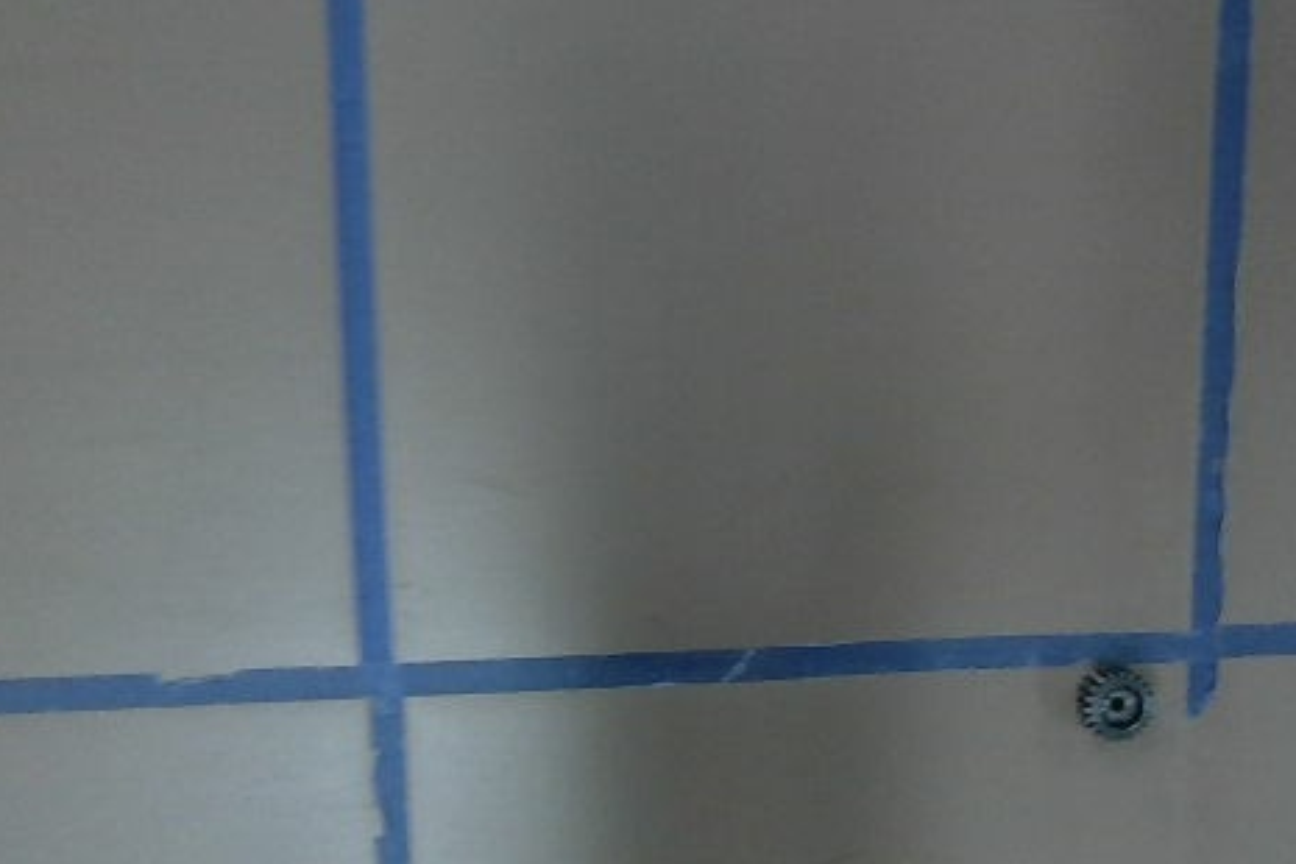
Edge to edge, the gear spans 0.02 m.
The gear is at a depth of 0.39 m.
